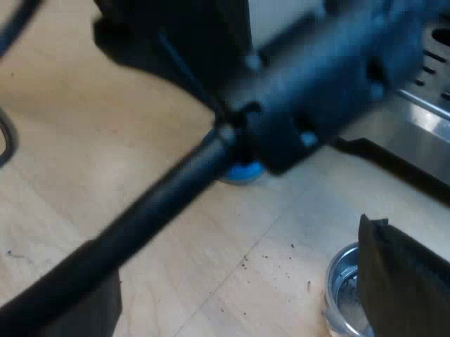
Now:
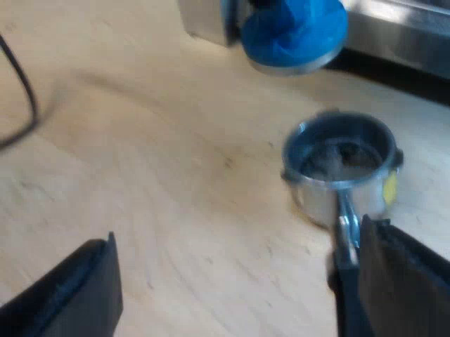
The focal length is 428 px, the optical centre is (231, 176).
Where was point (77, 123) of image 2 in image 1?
[78, 178]
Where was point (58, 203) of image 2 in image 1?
hidden
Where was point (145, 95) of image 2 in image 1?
[157, 153]
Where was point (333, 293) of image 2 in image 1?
out of view
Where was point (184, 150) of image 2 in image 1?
[196, 236]
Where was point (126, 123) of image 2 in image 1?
[134, 189]
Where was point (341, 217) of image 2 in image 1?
out of view
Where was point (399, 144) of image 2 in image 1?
hidden
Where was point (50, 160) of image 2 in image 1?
[44, 224]
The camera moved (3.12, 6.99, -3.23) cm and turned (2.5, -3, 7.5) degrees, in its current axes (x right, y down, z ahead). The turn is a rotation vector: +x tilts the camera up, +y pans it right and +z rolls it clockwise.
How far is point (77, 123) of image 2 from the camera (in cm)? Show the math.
In image 1: (78, 178)
Lens distortion: small
With the camera's turn undone = (78, 178) rotated by (-2.5, 3, -7.5) degrees = (105, 215)
Parallax in y = 215 − 123 = 92 px
Pixels from centre = 215 − 176 = 39 px
Depth = (focal length × move down − pixels from centre × move ahead) / parallax = (428 × 6.99 − 39 × (-3.23)) / 92 = (2991.72 − (-125.97)) / 92 = 3117.69 / 92 = 33.9 cm
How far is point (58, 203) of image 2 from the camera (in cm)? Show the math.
In image 1: hidden, so can't triangulate
Depth by eye ≈ 29.0 cm
